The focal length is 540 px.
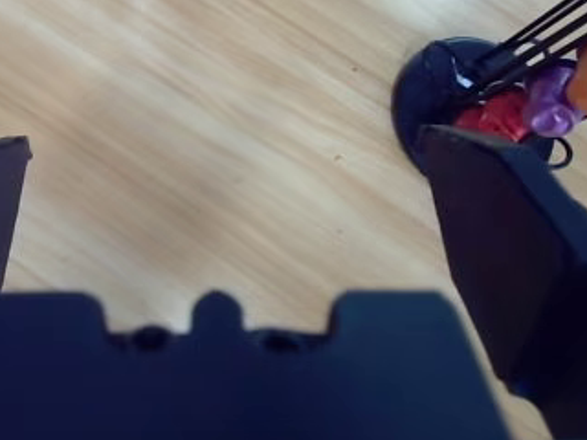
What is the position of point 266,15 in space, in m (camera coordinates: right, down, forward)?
(-0.017, -0.136, 0.352)

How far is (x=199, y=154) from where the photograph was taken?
12.91 inches

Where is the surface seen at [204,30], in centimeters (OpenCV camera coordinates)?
(-5.7, -12.3, 33.9)

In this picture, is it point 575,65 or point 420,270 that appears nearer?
point 575,65

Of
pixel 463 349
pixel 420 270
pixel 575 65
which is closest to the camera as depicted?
pixel 463 349

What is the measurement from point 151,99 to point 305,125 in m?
0.099

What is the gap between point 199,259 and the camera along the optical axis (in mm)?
320

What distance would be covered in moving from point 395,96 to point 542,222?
0.293m

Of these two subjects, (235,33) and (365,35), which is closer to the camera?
(235,33)

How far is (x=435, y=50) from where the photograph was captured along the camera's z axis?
37.2cm

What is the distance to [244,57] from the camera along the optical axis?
344mm

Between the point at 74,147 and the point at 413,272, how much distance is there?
22.1cm

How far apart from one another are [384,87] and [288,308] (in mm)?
159

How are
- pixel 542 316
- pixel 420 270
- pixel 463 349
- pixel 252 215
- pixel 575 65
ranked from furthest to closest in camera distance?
1. pixel 420 270
2. pixel 252 215
3. pixel 575 65
4. pixel 542 316
5. pixel 463 349

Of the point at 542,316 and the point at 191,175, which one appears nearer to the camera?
the point at 542,316

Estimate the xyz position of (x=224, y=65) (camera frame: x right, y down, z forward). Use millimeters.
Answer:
(-43, -99, 340)

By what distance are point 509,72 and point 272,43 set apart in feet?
0.461

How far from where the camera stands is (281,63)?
1.150ft

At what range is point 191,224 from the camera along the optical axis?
12.67 inches

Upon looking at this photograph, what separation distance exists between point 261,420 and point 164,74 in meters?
0.310

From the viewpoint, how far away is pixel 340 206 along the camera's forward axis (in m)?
0.349

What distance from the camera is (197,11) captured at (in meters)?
0.339

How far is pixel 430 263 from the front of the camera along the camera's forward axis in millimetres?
361
